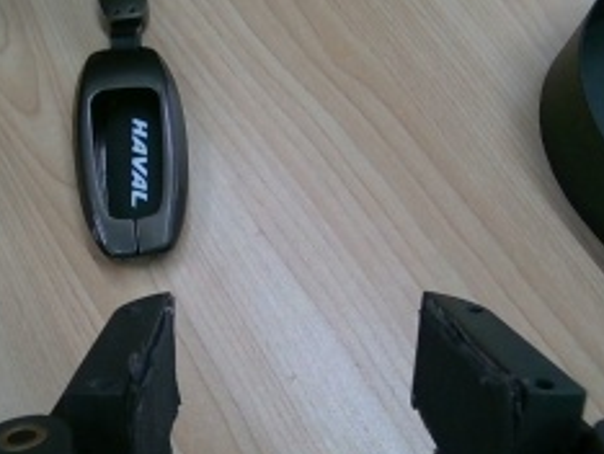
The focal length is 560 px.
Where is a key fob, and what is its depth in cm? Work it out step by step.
Pixel: (130, 125)
Edge pixels: (76, 126), (184, 126)
Size in the image = 184 - 76 = 108 px
True size ≈ 4.0 cm
Distance = focal length · true size / size in the image = 560 · 4.0 / 108 = 20.7 cm
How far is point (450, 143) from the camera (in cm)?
22.9
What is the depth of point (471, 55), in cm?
24.5
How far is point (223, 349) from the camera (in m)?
0.196
